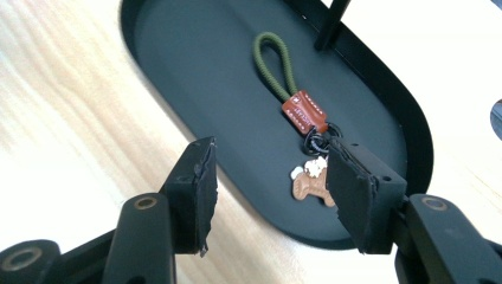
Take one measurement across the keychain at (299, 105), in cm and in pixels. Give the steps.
Real size ≈ 14.8 cm
Edge pixels: (280, 37), (328, 205)
Size in the image = √((328 − 280)² + (205 − 37)²) = 175 px
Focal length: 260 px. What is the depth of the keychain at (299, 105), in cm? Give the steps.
Distance from the camera = focal length × real size ÷ size in the image = 260 × 14.8 ÷ 175 = 22.0 cm
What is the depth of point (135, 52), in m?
0.23
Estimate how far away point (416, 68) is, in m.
0.24
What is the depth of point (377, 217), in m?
0.07
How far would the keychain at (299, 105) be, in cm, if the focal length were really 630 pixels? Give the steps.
Distance from the camera = focal length × real size ÷ size in the image = 630 × 14.8 ÷ 175 = 53.3 cm
